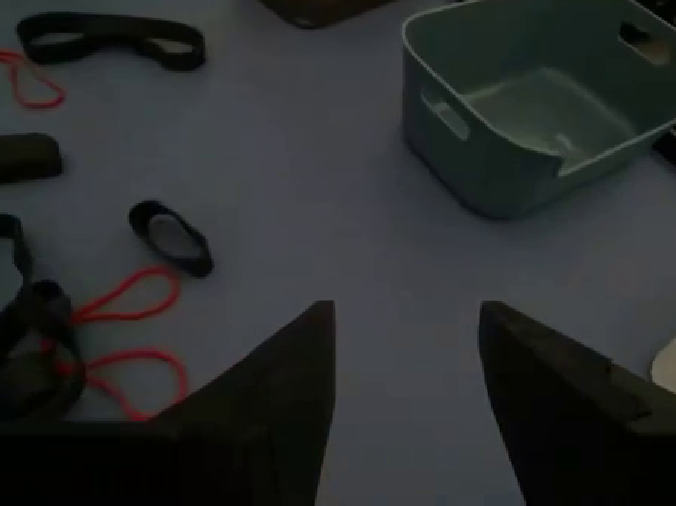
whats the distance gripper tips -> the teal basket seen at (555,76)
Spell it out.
Thirty-nine centimetres
